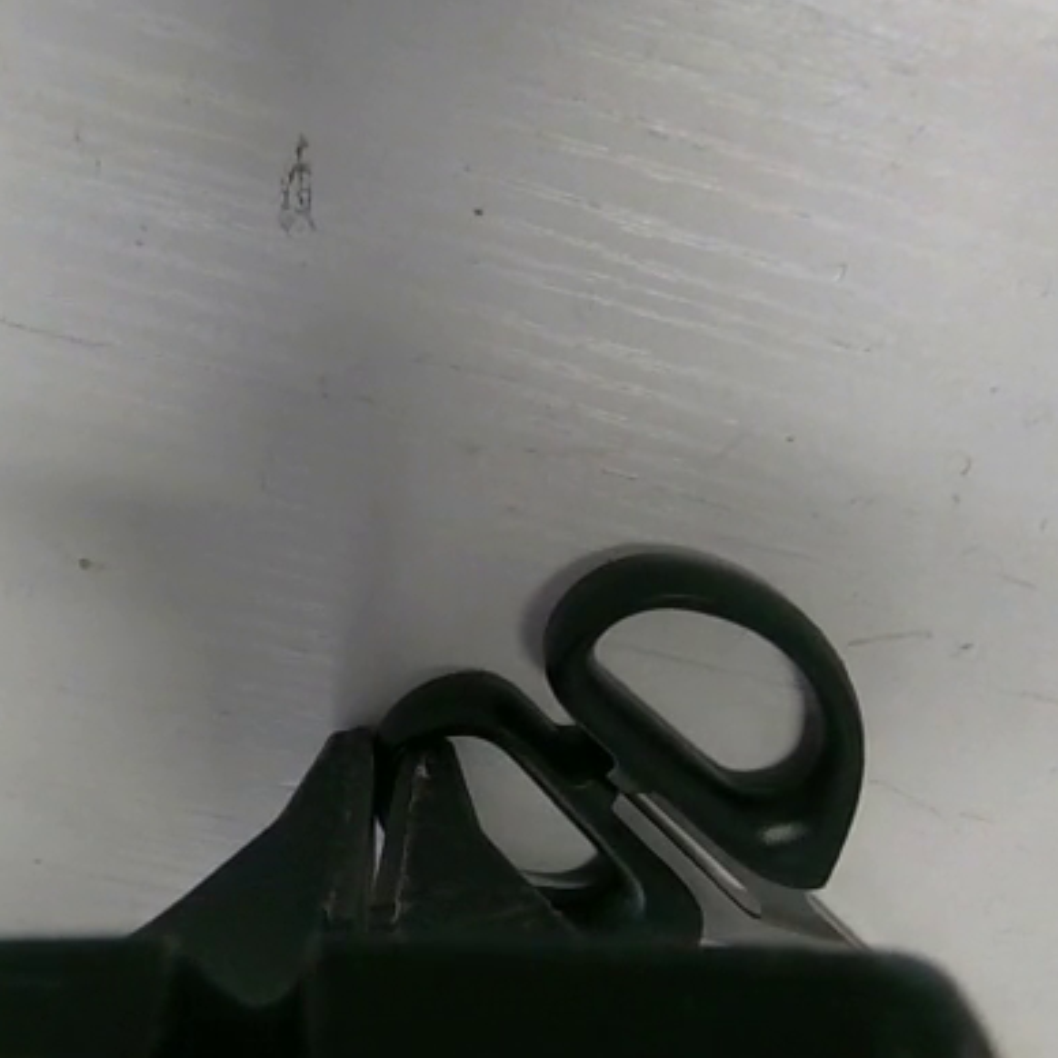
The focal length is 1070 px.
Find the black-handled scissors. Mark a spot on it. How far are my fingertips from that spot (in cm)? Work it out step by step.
Where the fingertips would meet: at (396, 758), depth ≈ 14.9 cm
Black-handled scissors: at (762, 833), depth ≈ 15.0 cm
Forward = object depth - fingertip depth = 15.0 - 14.9 = 0.1 cm
Right of the fingertips ≈ 5.1 cm
Down from the fingertips ≈ 1.1 cm
Straight-line distance = √(forward² + right² + down²) = √(0.1² + 5.1² + 1.1²) = 5.2 cm
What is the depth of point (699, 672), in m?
0.14
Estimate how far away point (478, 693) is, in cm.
14.2
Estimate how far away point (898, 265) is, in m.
0.11
